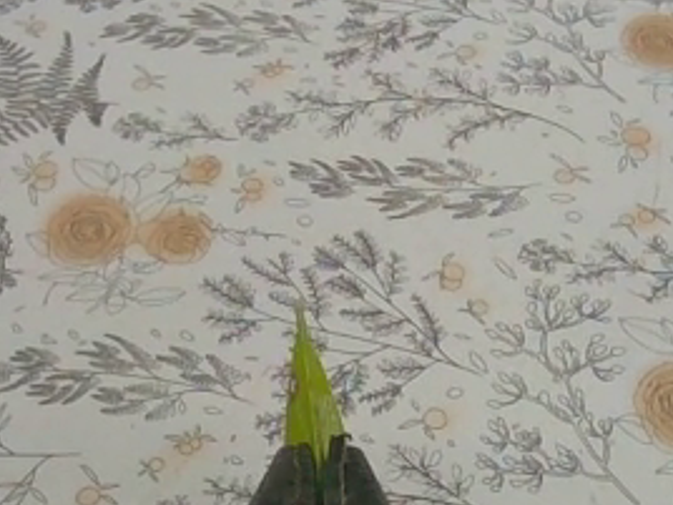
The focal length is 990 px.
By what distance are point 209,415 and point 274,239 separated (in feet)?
0.29

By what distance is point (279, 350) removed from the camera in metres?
0.40

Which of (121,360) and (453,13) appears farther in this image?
(453,13)

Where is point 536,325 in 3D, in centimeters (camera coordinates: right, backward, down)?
(8.1, -40.1, 3.0)

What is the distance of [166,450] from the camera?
37.3 centimetres

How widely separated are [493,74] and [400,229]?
0.345 feet

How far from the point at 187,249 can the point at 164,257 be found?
1.0cm

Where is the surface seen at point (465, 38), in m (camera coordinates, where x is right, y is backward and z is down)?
(0.064, -0.501, -0.105)

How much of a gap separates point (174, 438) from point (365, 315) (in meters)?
0.09

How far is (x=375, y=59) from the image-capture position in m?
0.50

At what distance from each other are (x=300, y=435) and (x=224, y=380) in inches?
9.87

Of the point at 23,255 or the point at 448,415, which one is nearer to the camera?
the point at 448,415

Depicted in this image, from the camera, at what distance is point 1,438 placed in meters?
0.38

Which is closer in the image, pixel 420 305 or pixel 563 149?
pixel 420 305

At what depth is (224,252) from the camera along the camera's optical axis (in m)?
0.43

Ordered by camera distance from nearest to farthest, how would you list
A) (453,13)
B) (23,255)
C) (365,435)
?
(365,435)
(23,255)
(453,13)

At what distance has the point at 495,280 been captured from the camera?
41.5 cm

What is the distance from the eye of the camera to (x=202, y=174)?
1.495ft

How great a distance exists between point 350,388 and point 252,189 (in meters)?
0.11

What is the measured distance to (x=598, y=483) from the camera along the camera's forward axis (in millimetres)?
359

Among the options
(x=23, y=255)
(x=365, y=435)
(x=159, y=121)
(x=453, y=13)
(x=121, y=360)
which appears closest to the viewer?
(x=365, y=435)

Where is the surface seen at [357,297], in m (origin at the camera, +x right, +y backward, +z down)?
(0.009, -0.413, 0.019)

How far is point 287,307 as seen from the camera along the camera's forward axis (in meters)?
0.41
